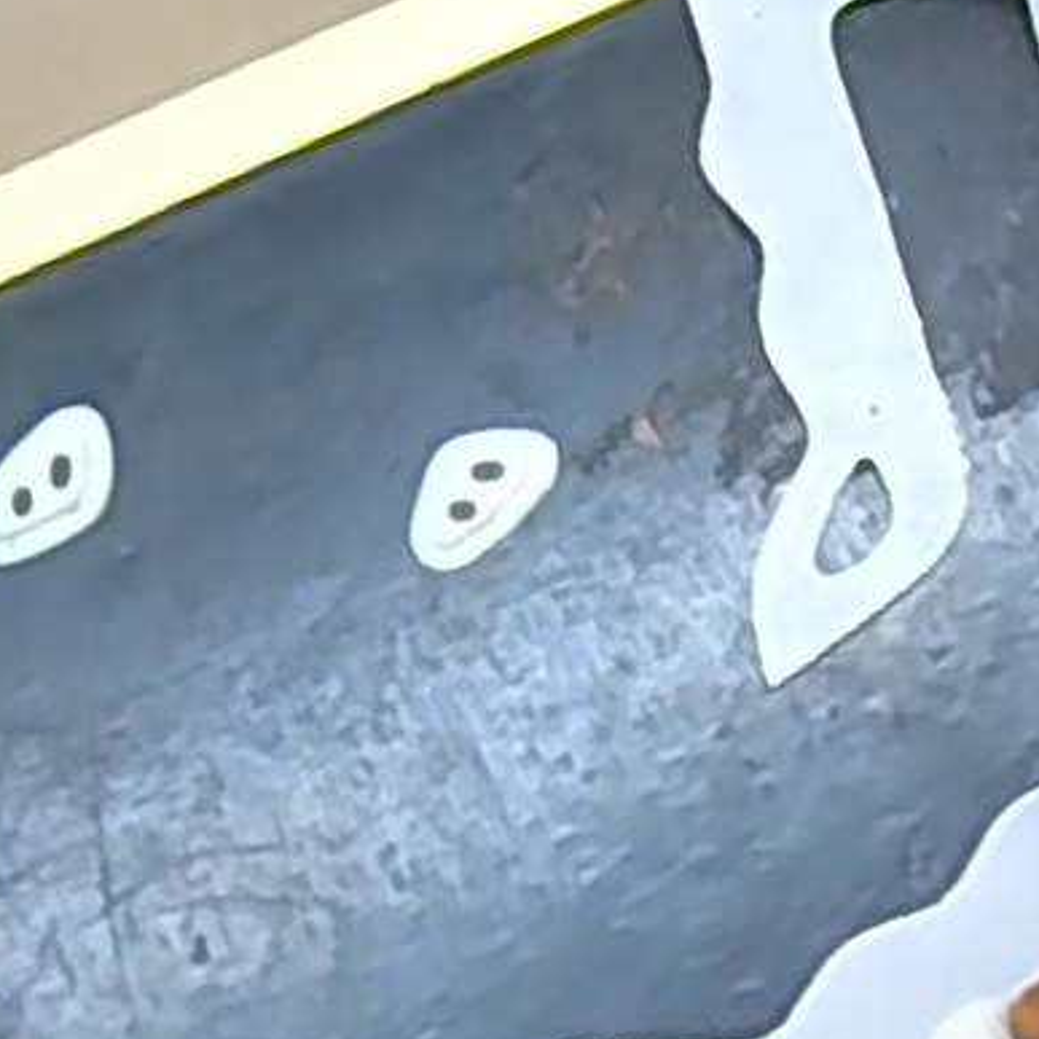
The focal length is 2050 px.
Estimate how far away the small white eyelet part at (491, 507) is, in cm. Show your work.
Edge pixels: (415, 560), (544, 433)
Real size ≈ 2.8 cm
Size in pixels = √((544 - 415)² + (560 - 433)²) = 181 px
Distance = focal length × real size / size in pixels = 2050 × 2.8 / 181 = 31.7 cm
